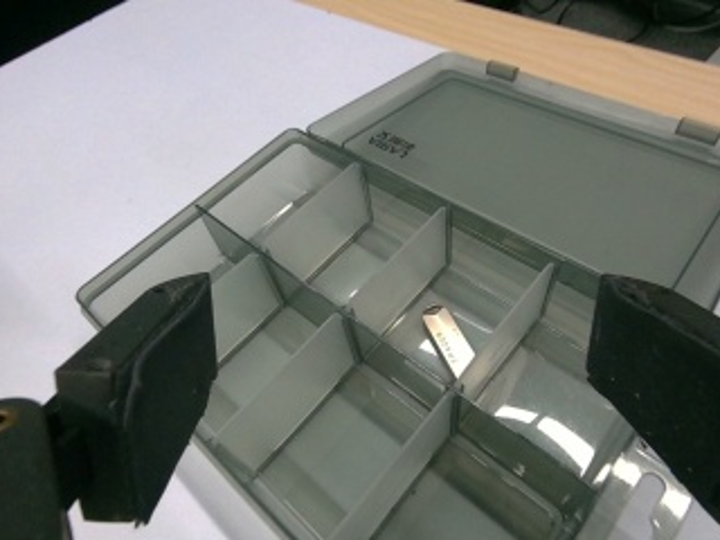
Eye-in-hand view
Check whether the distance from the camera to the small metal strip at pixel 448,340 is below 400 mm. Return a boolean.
true
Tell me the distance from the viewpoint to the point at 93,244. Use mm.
277 mm
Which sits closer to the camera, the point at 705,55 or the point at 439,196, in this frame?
the point at 439,196
